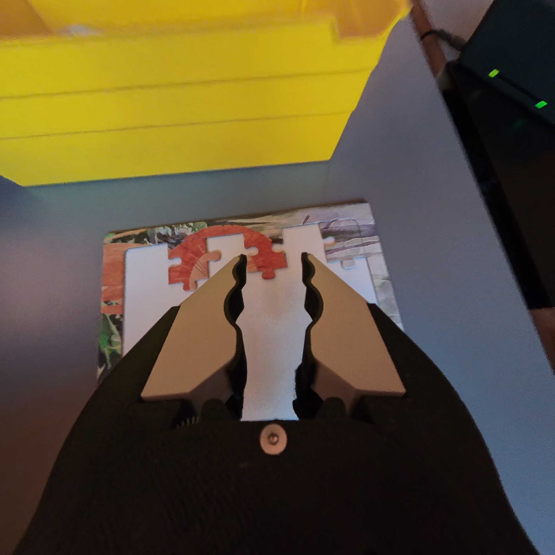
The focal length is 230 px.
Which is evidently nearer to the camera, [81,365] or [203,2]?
[81,365]

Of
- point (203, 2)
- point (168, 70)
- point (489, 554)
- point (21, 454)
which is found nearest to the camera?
point (489, 554)

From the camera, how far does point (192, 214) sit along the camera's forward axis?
19.3 centimetres

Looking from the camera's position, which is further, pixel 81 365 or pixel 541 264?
pixel 541 264

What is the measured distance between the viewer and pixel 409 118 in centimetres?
22.0

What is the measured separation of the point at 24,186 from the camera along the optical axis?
0.639 feet

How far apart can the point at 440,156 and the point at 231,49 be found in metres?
0.194

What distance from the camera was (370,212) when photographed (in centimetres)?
19.4

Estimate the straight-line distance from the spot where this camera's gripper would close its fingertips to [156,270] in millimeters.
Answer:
96

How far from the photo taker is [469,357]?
0.165m

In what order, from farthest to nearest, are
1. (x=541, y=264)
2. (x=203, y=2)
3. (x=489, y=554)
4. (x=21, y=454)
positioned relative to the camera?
(x=203, y=2) > (x=541, y=264) > (x=21, y=454) > (x=489, y=554)

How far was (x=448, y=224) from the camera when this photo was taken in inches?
7.55

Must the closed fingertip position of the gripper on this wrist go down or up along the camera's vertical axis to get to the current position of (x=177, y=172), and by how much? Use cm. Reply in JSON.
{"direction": "up", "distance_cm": 7.7}

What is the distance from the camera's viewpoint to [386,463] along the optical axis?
47mm

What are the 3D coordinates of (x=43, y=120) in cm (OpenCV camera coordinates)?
(-13.9, -9.3, 13.8)

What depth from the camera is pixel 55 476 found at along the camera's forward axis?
4.8 centimetres

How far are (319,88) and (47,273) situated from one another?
0.761 feet

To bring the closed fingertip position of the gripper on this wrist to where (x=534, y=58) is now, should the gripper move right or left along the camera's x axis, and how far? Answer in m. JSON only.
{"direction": "right", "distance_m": 0.219}

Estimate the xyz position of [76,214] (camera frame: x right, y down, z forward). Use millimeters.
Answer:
(-166, -52, 192)

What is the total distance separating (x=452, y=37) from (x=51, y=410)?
47.0 cm

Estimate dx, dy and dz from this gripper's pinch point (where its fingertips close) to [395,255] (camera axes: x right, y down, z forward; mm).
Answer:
(95, -4, 32)

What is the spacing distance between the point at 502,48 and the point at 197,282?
33.4cm

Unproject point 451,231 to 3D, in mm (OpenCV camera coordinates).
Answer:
(142, -38, 190)

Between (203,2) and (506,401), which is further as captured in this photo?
(203,2)

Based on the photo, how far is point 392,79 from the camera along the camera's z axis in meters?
0.232

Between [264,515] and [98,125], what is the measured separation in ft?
0.668

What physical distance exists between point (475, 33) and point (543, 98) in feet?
0.276
